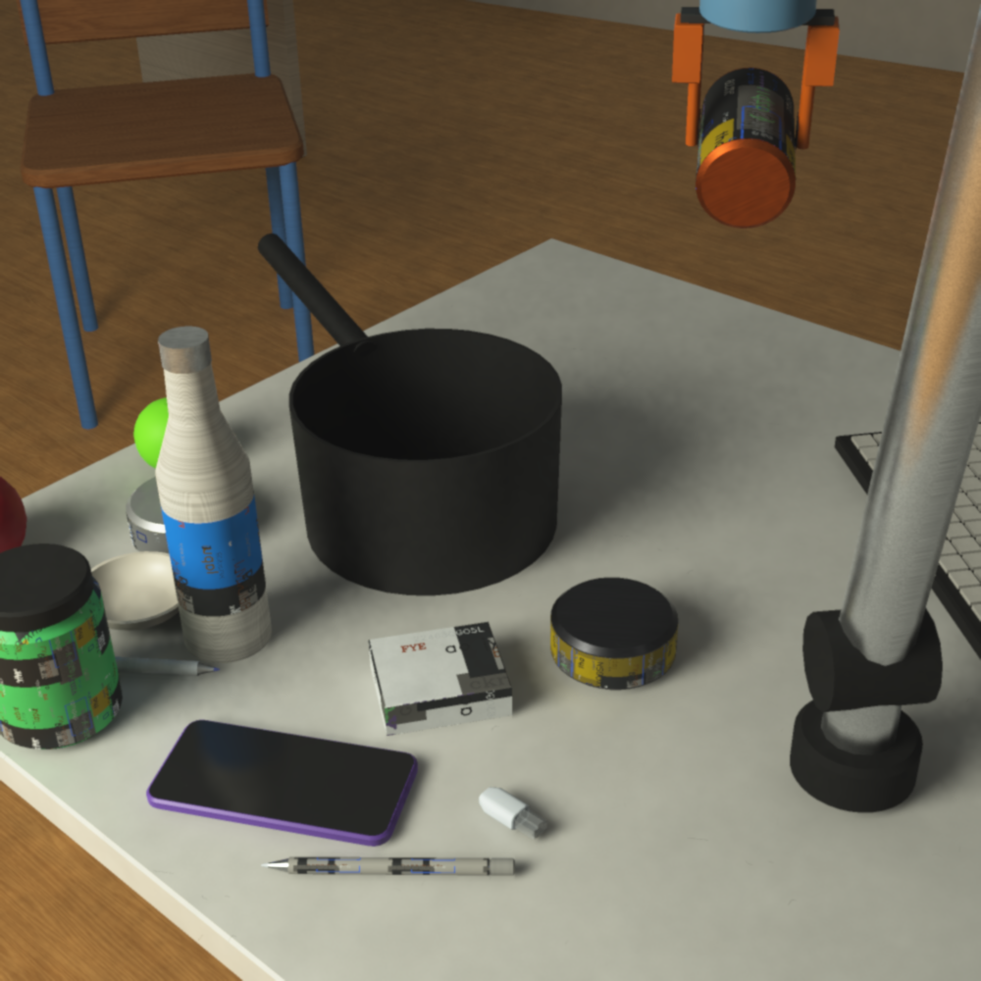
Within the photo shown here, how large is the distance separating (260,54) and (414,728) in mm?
1917

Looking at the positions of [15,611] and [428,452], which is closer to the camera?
[15,611]

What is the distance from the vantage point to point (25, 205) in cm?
329.8

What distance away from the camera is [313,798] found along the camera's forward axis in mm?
847

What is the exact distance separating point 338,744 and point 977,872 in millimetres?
382

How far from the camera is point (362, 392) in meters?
1.133

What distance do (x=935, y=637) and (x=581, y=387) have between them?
538mm

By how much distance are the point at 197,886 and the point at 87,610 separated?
181 millimetres

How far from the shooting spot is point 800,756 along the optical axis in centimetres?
84.5

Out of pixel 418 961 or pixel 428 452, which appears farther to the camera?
pixel 428 452

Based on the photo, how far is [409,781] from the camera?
85.9 cm

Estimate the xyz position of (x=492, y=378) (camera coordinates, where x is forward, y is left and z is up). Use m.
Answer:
(1.131, -0.002, 0.089)

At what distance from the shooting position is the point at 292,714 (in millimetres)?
921

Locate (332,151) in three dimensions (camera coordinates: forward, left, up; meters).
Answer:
(3.563, 0.396, 0.847)

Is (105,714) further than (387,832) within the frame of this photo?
Yes

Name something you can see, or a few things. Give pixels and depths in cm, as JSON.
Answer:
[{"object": "can", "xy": [613, 633], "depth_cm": 93.0}, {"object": "jar", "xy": [53, 649], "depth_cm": 85.3}]

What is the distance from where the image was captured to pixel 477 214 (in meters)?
3.205

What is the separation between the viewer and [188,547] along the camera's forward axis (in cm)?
91.5
